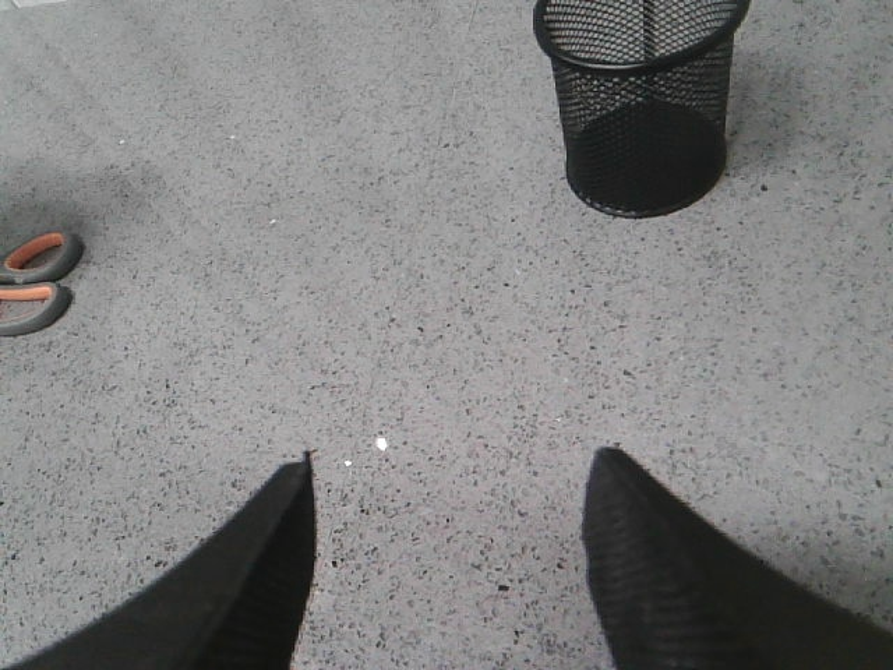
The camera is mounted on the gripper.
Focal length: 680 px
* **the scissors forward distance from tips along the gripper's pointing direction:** 32.3 cm
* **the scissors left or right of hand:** left
